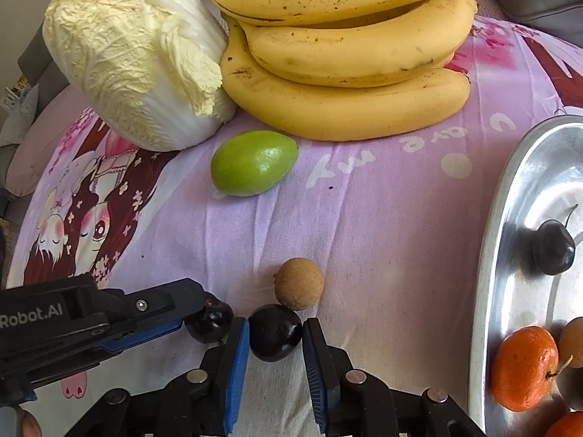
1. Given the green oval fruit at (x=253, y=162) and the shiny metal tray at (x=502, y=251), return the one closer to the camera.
Closer: the shiny metal tray
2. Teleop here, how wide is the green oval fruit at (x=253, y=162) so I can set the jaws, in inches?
Probably around 2.0 inches.
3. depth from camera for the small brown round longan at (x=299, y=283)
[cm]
About 12.6 centimeters.
